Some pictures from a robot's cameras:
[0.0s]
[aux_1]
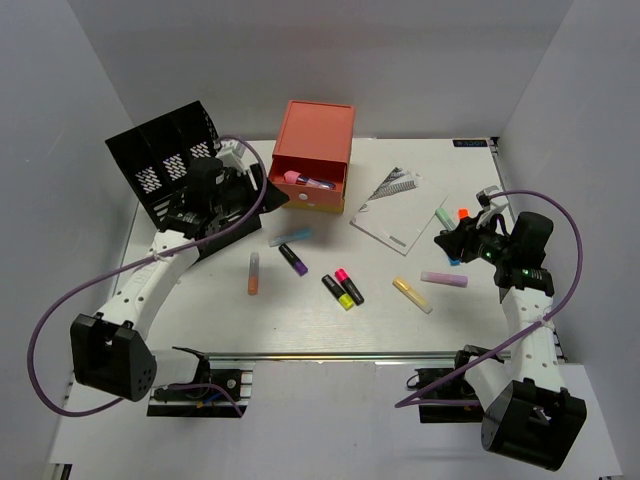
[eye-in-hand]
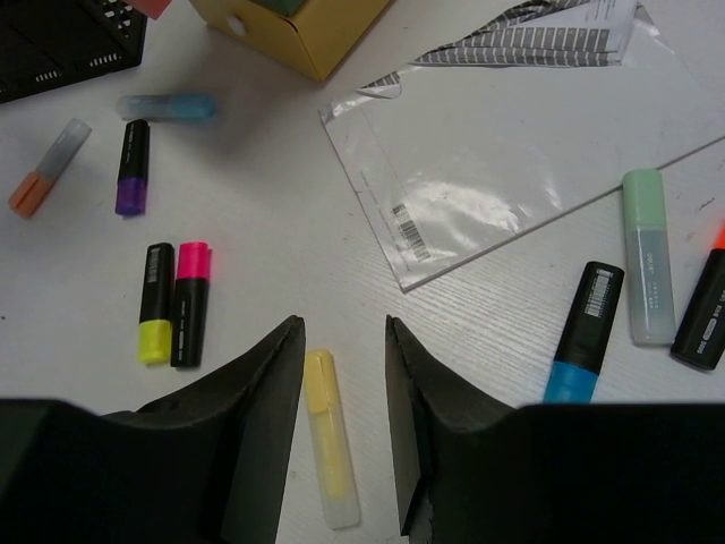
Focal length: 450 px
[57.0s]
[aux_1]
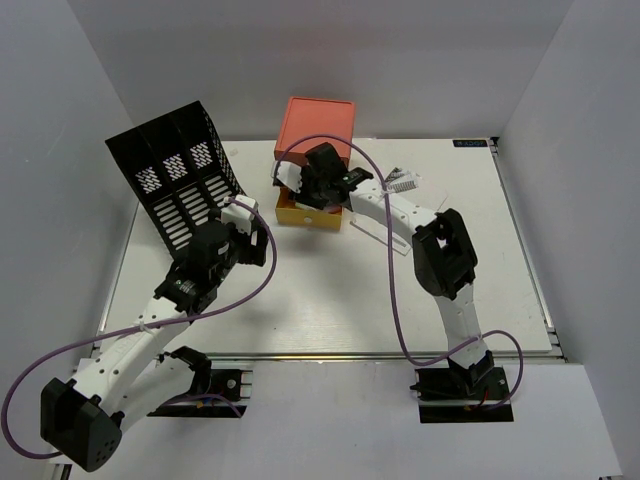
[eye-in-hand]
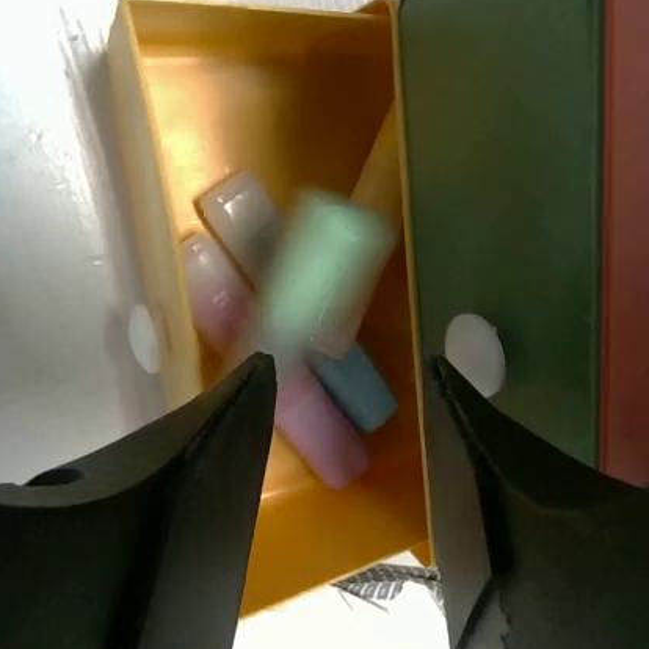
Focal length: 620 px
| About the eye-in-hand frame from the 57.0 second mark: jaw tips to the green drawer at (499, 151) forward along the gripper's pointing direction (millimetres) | 36 |
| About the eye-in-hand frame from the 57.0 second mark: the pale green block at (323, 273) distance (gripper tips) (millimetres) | 73 |
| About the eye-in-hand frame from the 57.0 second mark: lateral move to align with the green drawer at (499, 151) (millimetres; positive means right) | 35 |
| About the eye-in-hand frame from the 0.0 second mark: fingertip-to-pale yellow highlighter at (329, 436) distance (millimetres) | 179 |
